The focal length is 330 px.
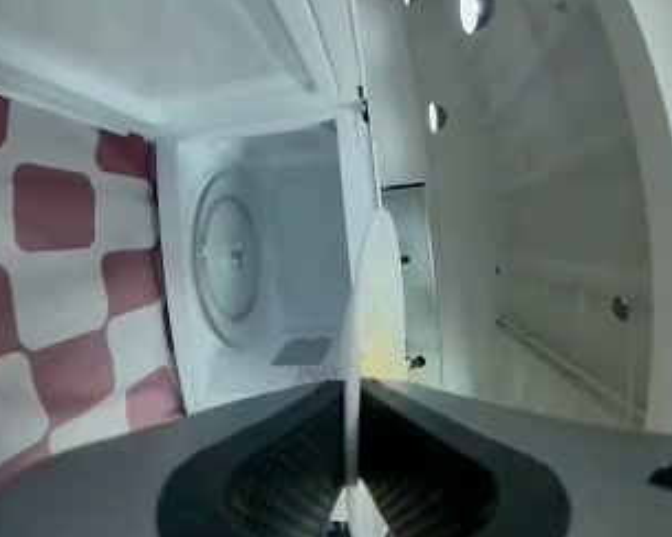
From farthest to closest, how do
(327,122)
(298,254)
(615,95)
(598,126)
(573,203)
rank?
1. (573,203)
2. (598,126)
3. (615,95)
4. (298,254)
5. (327,122)

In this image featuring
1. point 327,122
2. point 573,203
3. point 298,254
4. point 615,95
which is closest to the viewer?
point 327,122

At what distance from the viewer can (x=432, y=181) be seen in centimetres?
558.8

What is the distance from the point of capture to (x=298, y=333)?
0.559m

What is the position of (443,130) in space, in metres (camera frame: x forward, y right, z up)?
(5.303, 1.894, 2.364)

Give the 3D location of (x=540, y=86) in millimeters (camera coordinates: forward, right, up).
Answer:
(3352, 2573, 2188)

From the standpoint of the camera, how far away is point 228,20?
0.160m

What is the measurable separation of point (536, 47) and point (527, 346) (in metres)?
4.192

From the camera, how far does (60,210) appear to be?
0.231 metres

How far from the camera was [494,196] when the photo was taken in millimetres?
5392

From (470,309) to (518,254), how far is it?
1.334m

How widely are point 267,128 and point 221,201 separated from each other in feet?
0.465

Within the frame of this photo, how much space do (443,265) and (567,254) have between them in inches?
92.65

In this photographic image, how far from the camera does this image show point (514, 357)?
5424 millimetres

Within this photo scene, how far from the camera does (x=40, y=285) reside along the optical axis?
0.697 feet

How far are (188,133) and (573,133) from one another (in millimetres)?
4102

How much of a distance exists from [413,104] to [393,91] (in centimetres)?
42.7

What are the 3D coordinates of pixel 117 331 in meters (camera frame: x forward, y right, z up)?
(0.295, -0.210, -0.066)

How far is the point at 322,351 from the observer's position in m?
0.469

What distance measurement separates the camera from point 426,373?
20.055 feet

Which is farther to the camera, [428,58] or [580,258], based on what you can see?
[428,58]

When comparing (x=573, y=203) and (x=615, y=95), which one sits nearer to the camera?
(x=615, y=95)

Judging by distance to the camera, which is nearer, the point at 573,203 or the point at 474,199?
the point at 573,203
